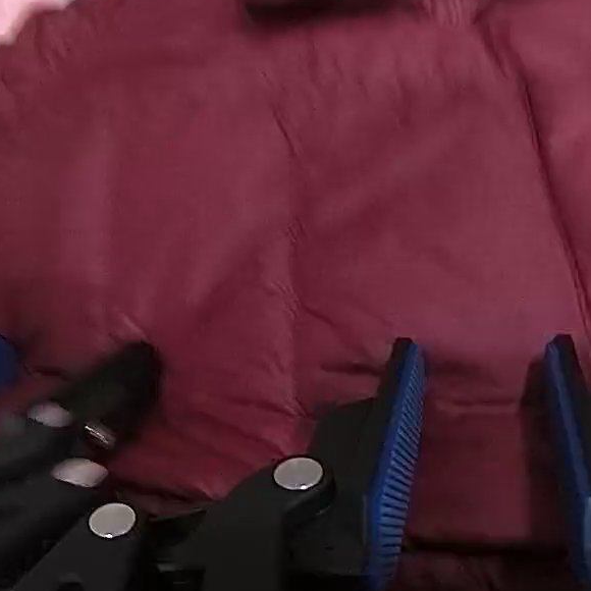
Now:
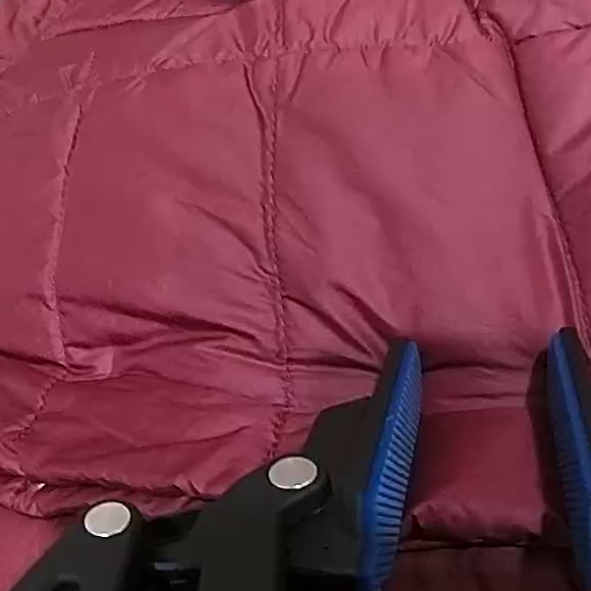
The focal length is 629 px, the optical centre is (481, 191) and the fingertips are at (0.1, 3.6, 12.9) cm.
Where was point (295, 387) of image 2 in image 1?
[305, 394]
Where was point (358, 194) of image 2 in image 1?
[375, 218]
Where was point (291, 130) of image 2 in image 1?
[315, 159]
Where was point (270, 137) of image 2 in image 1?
[295, 164]
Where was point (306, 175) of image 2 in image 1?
[326, 200]
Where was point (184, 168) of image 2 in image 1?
[210, 191]
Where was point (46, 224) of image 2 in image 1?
[75, 240]
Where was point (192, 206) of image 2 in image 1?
[218, 235]
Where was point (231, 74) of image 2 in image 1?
[259, 105]
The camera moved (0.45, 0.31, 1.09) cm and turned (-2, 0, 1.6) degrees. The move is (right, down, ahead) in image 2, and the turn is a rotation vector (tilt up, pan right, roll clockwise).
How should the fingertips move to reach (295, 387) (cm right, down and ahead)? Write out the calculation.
Match in image 1: (305, 394)
Lens distortion: too large to triangulate
Depth by eye ≈ 11.8 cm
Right of the camera ≈ -3.7 cm
Down from the camera ≈ 3.9 cm
From the fingertips = (right, down, depth) − fingertips = (-3.7, 3.9, 11.8) − (0.1, 3.6, 12.9) = (-3.8, 0.3, -1.1) cm
If I closed now, would that point be between the fingertips? maybe
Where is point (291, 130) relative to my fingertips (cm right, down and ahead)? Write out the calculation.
Match in image 1: (315, 159)
Lens distortion: too large to triangulate
Depth by eye ≈ 14.6 cm
Right of the camera = (x − centre x) × depth / focal length = (291 − 481) × 14.6 / 629 = -4.4 cm
Down from the camera = (y − centre y) × depth / focal length = (130 − 191) × 14.6 / 629 = -1.4 cm
From the fingertips = (right, down, depth) − fingertips = (-4.4, -1.4, 14.6) − (0.1, 3.6, 12.9) = (-4.5, -5.0, 1.7) cm
If I closed now, would that point be between the fingertips? no
